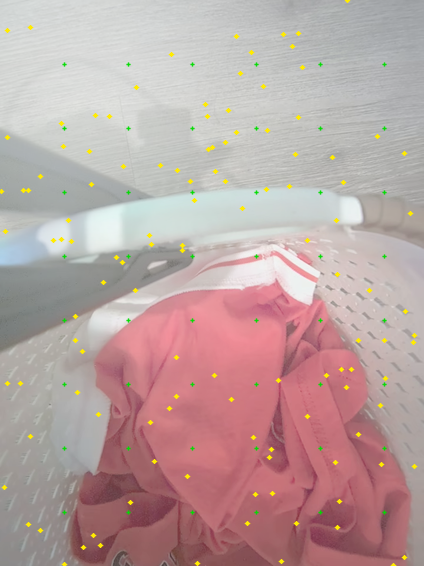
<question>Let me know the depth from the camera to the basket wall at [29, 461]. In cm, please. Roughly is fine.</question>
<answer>18</answer>
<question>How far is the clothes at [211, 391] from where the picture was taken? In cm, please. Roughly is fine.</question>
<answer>18</answer>
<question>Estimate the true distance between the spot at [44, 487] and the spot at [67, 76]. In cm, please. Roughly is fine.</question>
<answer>31</answer>
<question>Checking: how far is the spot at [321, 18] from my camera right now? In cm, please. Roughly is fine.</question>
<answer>22</answer>
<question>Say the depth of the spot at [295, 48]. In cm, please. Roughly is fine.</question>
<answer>22</answer>
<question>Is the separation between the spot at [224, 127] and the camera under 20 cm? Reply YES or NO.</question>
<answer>NO</answer>
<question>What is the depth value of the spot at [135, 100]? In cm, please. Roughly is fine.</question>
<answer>23</answer>
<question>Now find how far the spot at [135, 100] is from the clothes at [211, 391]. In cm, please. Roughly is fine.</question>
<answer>24</answer>
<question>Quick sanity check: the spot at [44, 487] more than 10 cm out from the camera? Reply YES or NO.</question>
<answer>YES</answer>
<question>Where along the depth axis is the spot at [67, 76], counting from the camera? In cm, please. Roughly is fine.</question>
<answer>23</answer>
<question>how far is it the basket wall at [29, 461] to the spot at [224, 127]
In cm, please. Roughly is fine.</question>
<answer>27</answer>
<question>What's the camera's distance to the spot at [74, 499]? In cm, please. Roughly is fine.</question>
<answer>20</answer>
